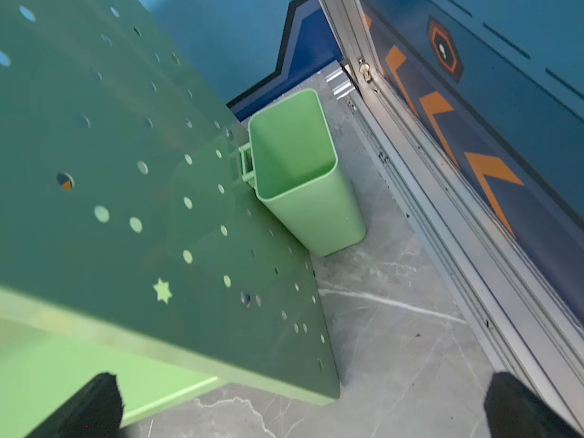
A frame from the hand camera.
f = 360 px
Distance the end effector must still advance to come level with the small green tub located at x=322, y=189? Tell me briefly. Roughly 0.157m ahead of the tips.
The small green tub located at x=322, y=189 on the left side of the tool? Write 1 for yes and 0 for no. 0
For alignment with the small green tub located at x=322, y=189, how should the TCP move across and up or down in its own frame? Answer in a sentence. It's 0.013m right and 0.027m down in the gripper's frame.
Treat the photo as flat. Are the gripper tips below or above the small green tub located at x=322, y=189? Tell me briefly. In the photo, the gripper tips are below the small green tub located at x=322, y=189.
